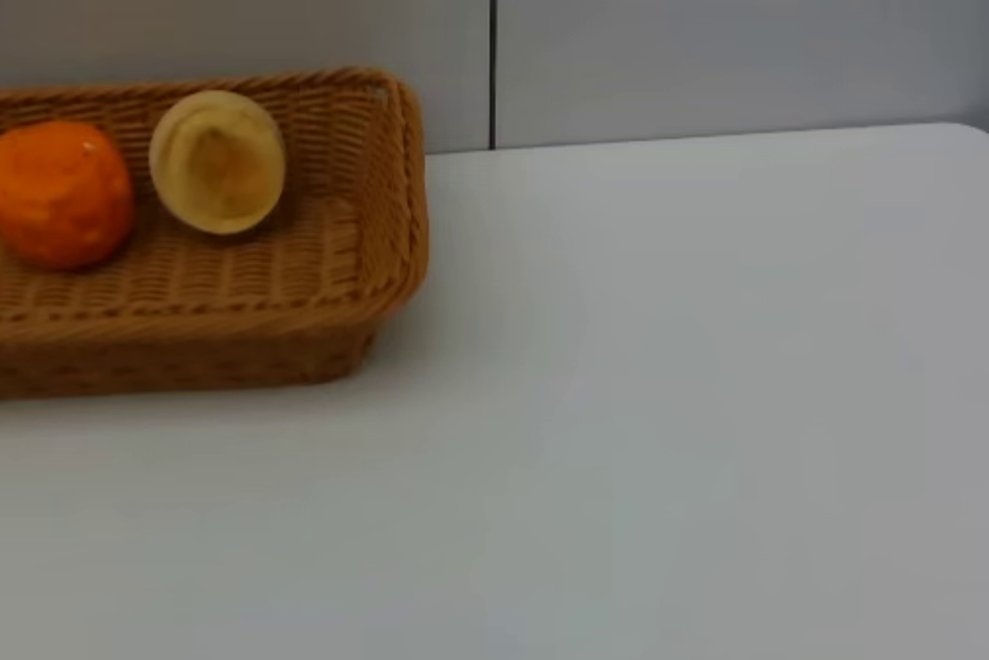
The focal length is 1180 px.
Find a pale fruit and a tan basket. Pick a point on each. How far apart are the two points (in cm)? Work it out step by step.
Pale fruit: pixel (220, 161), depth ≈ 56.2 cm
Tan basket: pixel (91, 324), depth ≈ 47.4 cm
Difference in the image plane ≈ 9.8 cm
Depth difference = 56.2 − 47.4 = 8.8 cm
Straight-line distance = √(difference in the image plane² + depth difference²) = √(9.8² + 8.8²) = 13.2 cm
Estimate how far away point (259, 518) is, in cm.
48.4
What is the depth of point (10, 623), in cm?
45.4
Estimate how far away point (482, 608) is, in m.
0.443
